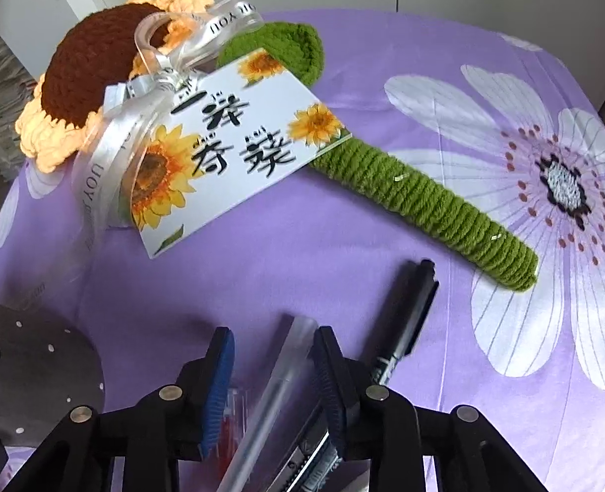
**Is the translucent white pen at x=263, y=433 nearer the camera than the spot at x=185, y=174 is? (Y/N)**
Y.

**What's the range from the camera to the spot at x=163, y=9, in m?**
0.180 metres.

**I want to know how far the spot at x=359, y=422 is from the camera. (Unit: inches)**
2.8 inches.

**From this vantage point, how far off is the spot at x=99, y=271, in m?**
0.150 metres.

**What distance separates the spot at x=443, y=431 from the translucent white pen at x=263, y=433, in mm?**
71 millimetres.

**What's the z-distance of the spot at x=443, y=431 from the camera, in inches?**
2.6 inches.

